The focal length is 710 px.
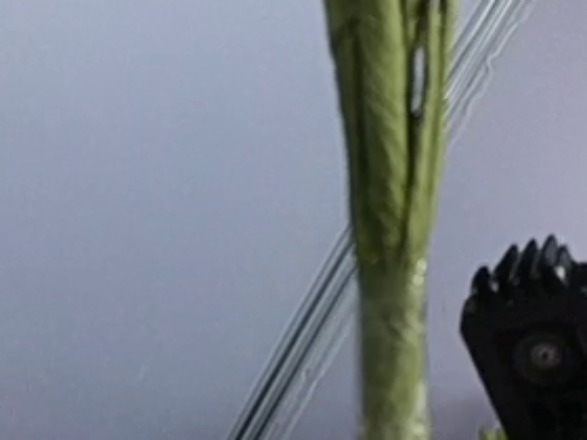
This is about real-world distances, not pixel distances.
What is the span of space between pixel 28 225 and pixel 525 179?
1.778 feet

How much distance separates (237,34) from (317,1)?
0.10 m

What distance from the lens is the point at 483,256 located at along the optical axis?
31.19 inches

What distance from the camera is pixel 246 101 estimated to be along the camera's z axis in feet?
2.32

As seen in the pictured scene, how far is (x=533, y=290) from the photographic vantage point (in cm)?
14.9

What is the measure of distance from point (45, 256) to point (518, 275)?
53.8 centimetres

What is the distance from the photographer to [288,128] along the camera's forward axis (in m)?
0.76

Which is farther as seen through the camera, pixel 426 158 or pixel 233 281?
pixel 233 281

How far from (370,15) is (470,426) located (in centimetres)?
73.8

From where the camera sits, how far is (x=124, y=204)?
25.75 inches

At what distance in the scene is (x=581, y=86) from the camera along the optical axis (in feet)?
2.57

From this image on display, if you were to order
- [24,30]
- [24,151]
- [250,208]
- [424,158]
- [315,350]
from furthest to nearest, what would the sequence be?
[315,350], [250,208], [24,151], [24,30], [424,158]

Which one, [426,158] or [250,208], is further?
[250,208]

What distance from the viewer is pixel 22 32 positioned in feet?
1.71

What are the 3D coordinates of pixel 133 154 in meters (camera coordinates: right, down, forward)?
(-0.148, -0.062, 0.640)

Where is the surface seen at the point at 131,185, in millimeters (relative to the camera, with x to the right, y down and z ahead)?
(-153, -33, 652)

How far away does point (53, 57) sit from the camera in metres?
0.55

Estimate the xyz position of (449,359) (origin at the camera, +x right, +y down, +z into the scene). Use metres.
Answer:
(0.177, 0.158, 0.776)

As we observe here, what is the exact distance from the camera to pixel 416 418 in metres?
0.07

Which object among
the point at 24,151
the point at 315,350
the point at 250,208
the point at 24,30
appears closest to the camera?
the point at 24,30

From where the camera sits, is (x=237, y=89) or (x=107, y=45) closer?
(x=107, y=45)

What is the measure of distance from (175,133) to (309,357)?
367mm

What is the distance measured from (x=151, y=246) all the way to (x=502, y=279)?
0.57 m
